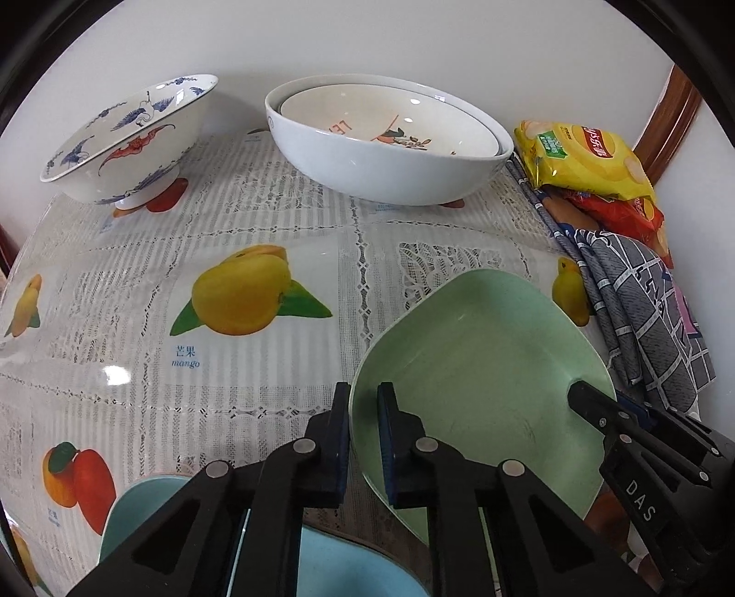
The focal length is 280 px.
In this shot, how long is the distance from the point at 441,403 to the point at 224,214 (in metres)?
0.189

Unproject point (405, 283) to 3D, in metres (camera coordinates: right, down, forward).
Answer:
(0.025, -0.022, 0.164)

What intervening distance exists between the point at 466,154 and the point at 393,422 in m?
0.229

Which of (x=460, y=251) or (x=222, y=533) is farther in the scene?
(x=460, y=251)

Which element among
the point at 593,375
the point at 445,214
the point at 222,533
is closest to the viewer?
the point at 222,533

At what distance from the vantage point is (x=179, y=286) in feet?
0.467

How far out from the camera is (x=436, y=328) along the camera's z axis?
0.145 metres

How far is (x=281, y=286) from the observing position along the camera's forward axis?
14.8cm

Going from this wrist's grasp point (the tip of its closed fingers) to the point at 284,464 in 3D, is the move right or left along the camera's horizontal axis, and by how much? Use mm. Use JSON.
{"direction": "left", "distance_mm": 21}

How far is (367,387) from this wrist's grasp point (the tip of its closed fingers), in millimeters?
16

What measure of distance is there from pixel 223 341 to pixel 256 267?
4.6 cm

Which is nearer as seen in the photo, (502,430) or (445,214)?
(502,430)

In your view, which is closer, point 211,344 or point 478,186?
point 211,344

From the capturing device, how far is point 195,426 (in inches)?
4.43

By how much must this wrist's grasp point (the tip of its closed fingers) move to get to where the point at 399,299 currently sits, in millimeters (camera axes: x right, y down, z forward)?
(21, -46, 29)

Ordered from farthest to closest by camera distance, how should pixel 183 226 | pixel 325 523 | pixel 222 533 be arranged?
1. pixel 183 226
2. pixel 325 523
3. pixel 222 533

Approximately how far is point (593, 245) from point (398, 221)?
16.8cm

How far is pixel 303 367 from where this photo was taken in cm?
13.5

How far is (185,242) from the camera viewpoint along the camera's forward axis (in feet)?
0.529

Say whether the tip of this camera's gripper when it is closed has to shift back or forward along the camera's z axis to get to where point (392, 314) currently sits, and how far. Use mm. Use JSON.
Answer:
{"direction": "forward", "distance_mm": 24}

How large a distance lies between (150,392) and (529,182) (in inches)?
14.80

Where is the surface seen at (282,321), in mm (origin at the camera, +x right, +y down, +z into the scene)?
(-41, 1, 142)

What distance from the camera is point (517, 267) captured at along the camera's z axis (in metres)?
0.183

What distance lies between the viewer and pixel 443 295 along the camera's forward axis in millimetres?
139

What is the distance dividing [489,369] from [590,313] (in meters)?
0.136

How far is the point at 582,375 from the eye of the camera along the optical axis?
136mm

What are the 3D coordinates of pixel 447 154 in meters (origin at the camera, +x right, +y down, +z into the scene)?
(0.045, -0.087, 0.127)
